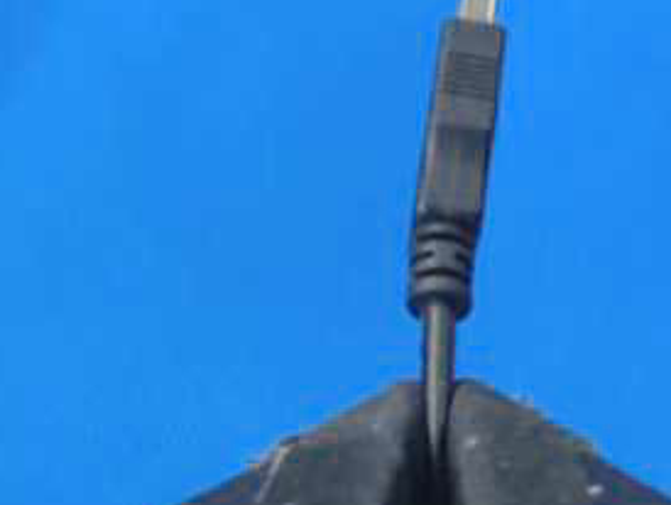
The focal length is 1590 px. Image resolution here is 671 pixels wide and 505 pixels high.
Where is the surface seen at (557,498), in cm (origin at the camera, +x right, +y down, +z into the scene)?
(1.5, 1.7, 10.6)

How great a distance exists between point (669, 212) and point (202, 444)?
8.7 cm

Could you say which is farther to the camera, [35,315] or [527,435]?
[35,315]

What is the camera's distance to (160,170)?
0.26m

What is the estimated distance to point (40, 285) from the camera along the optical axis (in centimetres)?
25.4

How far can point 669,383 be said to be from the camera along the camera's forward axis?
24.8 cm

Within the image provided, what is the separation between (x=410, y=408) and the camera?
0.467ft

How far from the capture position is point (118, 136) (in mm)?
267

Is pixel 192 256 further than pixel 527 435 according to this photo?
Yes

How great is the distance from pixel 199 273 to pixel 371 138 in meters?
0.04

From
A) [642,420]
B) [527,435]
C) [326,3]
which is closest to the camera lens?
[527,435]

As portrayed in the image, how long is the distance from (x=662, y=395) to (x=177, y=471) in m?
0.08

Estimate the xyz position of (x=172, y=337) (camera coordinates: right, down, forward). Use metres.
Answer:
(-0.025, 0.013, 0.250)

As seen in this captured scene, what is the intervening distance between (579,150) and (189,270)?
0.226 feet

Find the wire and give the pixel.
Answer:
(464, 150)

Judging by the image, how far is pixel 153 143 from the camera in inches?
10.50

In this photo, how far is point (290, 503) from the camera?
0.11 m

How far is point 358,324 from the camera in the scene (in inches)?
9.93
